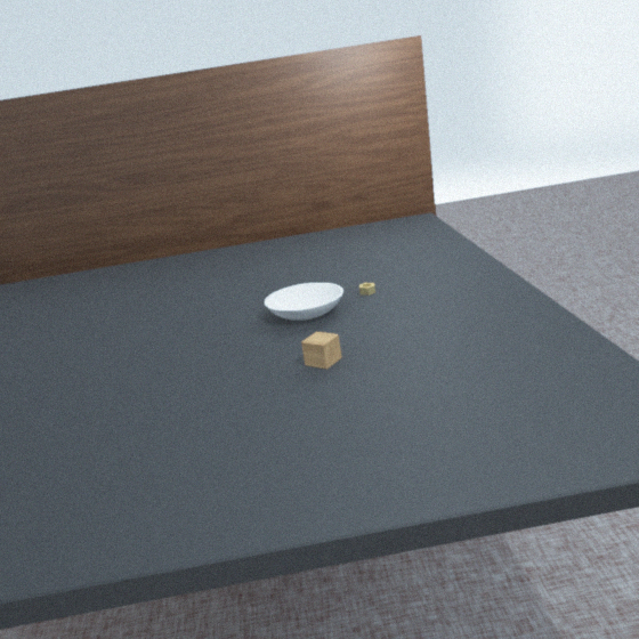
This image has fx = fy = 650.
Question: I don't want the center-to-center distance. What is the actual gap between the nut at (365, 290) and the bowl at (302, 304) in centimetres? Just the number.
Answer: 4.7

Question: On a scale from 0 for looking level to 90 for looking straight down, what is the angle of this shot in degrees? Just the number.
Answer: 21

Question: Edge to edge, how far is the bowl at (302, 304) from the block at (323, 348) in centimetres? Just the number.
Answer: 11.2

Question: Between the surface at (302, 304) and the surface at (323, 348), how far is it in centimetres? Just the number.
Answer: 26.5

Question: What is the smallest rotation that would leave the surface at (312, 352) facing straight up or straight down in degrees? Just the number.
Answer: 90

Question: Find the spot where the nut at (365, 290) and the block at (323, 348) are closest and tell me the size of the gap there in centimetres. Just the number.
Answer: 23.8

